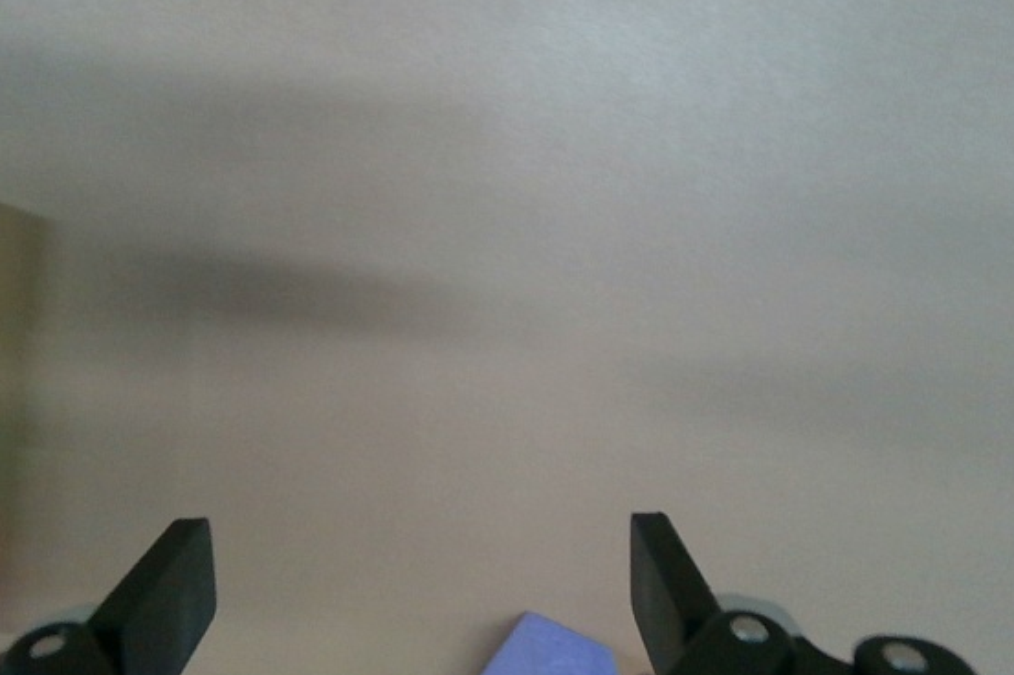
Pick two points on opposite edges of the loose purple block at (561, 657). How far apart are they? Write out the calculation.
Real size ≈ 7.0 cm
Edge pixels: (492, 657), (613, 657)
Size in pixels = 613 − 492 = 121 px
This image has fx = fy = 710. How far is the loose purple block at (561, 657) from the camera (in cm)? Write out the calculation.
Depth = focal length × real size / size in pixels = 710 × 7.0 / 121 = 41.1 cm
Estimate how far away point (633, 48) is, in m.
0.326
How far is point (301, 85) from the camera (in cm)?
32.6
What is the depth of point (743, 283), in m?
0.358
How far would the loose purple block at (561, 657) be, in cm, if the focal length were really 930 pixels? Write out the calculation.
Depth = focal length × real size / size in pixels = 930 × 7.0 / 121 = 53.8 cm
